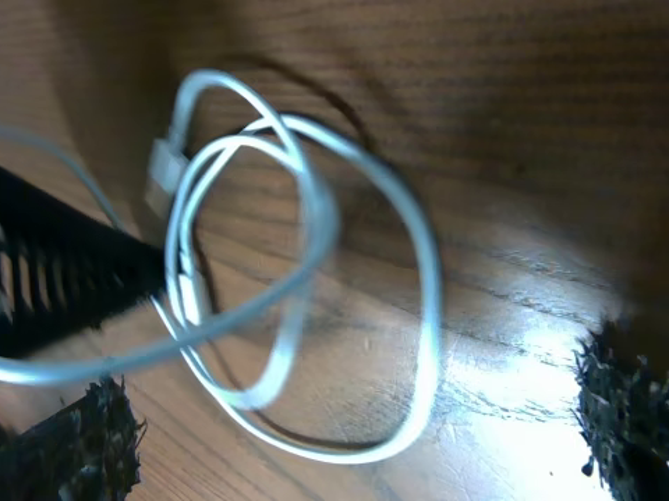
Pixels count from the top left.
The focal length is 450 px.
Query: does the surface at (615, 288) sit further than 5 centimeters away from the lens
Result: yes
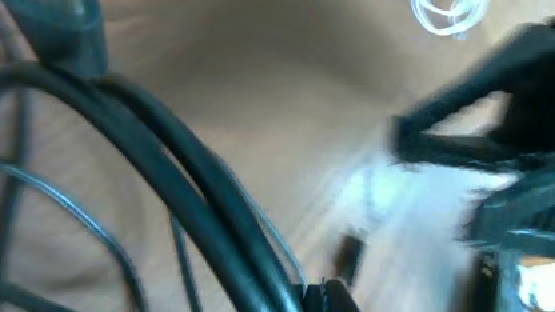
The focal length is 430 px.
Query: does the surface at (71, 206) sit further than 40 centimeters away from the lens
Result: no
